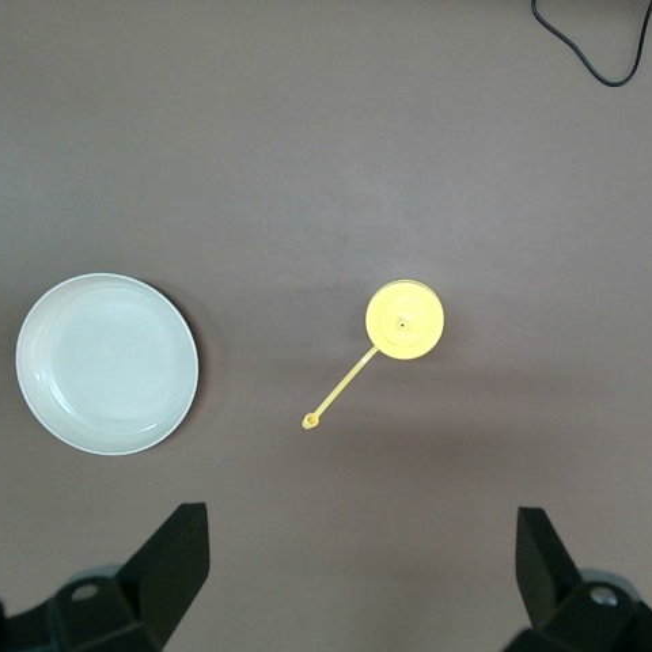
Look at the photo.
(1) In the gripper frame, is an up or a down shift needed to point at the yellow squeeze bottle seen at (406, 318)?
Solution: Up.
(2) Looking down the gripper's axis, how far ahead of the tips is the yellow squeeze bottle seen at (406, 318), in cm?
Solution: 25 centimetres.
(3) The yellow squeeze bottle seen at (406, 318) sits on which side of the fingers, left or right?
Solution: Right.
